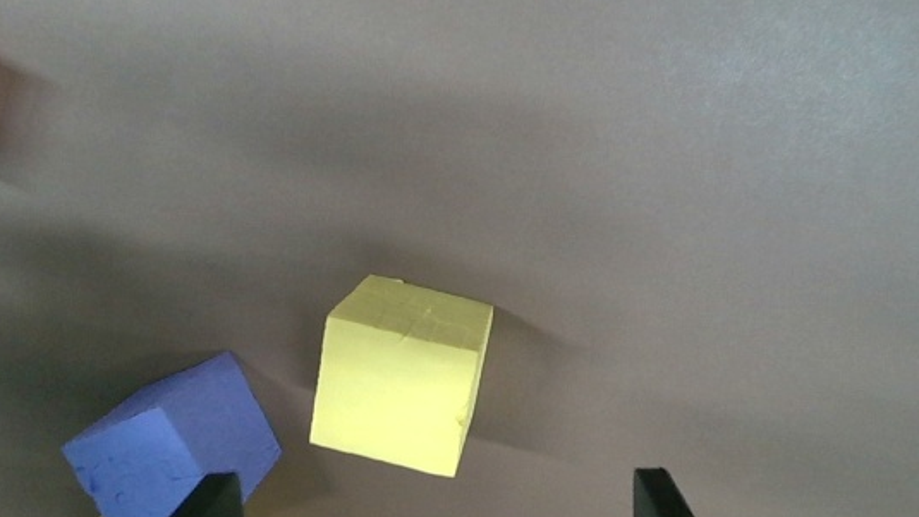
[INFO] the yellow block seen at (x=404, y=346) grip opening: 64 mm
[INFO] the sky blue block seen at (x=191, y=426) range from camera: 297 mm
[INFO] est. distance the yellow block seen at (x=404, y=346) to the sky blue block seen at (x=191, y=426): 114 mm
